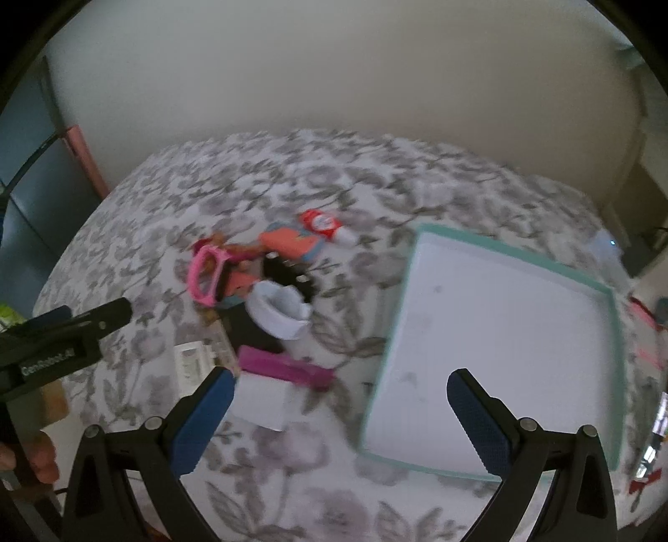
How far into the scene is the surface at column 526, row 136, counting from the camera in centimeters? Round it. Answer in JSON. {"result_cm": 35}
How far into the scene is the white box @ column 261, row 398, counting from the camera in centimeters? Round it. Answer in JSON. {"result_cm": 18}
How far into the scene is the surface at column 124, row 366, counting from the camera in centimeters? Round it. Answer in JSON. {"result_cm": 23}
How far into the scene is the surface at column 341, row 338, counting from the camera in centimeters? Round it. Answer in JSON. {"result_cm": 24}
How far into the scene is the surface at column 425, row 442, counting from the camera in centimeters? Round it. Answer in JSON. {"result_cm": 18}
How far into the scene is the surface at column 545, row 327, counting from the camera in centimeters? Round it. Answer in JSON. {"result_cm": 21}
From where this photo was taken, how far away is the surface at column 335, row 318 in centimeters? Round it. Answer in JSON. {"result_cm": 25}
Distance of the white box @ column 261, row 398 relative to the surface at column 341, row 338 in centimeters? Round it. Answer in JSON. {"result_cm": 9}
